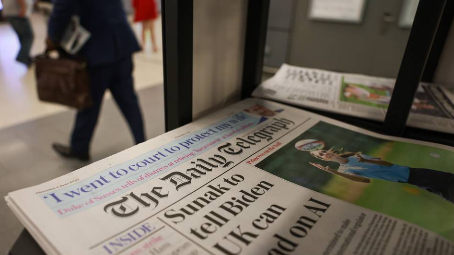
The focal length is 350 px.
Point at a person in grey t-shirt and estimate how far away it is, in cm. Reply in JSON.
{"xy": [18, 7], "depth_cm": 494.4}
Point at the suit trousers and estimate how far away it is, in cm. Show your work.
Pixel: (120, 95)
Edge pixels: (80, 153), (131, 57)
Size in the image = √((131 − 80)² + (153 − 57)²) = 109 px
Physical size ≈ 80.3 cm
Distance from the camera = focal length × physical size / size in the image = 350 × 80.3 / 109 = 257.8 cm
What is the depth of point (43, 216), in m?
0.910
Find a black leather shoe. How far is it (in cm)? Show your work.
Pixel: (69, 153)
Edge pixels: (52, 146), (89, 159)
Size in the image = √((89 − 52)² + (159 − 146)²) = 39 px
Physical size ≈ 31.1 cm
Distance from the camera = focal length × physical size / size in the image = 350 × 31.1 / 39 = 279.1 cm
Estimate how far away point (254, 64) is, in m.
1.445
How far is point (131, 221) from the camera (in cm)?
92.2
